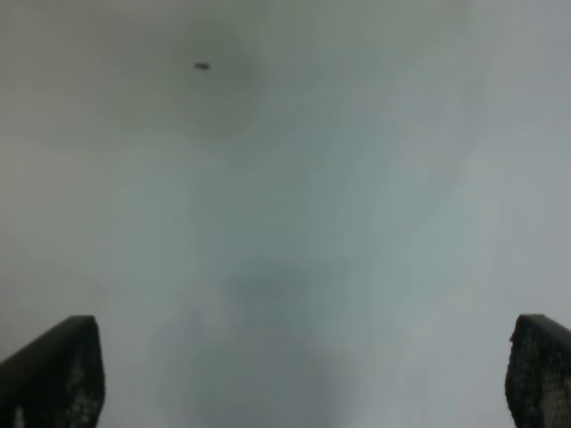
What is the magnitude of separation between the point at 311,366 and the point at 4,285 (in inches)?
7.31

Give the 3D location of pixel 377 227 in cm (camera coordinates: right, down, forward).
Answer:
(5.2, 0.7, 31.1)

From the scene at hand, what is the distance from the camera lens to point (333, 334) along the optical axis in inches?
12.96

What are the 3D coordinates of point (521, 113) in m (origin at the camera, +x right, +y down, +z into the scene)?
(0.126, -0.055, 0.295)

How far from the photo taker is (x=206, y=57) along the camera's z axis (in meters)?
0.284

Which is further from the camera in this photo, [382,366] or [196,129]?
[382,366]

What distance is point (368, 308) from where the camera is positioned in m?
0.325

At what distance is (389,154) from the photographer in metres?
0.300

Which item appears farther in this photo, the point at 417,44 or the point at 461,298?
the point at 461,298

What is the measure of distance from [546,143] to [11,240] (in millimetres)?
301

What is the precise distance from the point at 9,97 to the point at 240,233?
0.140 metres

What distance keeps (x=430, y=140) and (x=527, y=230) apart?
79mm

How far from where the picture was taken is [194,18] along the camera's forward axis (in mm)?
278

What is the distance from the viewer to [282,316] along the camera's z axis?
1.067ft

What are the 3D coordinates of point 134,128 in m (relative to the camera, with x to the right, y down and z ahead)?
(-0.082, -0.046, 0.293)

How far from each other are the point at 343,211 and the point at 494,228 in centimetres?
8.7

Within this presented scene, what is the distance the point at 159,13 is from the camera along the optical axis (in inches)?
10.93

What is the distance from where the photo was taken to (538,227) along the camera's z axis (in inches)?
12.32

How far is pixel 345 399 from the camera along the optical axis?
0.340 metres

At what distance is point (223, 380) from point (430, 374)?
127mm

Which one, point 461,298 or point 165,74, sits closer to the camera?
point 165,74
